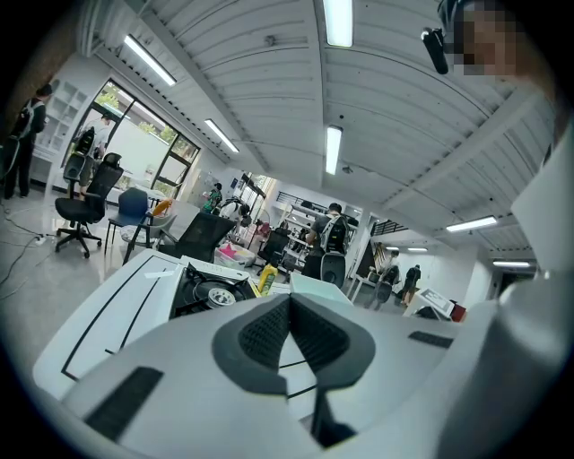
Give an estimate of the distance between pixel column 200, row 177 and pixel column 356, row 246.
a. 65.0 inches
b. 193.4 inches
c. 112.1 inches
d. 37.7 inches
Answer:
b.
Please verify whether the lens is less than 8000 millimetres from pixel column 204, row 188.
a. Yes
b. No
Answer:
a.
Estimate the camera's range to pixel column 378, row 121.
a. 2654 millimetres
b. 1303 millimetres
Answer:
b.
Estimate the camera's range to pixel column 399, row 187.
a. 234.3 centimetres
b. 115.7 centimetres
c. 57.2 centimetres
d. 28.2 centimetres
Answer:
a.
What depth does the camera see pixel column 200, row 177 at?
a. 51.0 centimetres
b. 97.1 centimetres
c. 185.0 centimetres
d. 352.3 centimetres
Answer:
d.
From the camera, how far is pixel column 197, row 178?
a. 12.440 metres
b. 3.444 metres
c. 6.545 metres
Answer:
b.
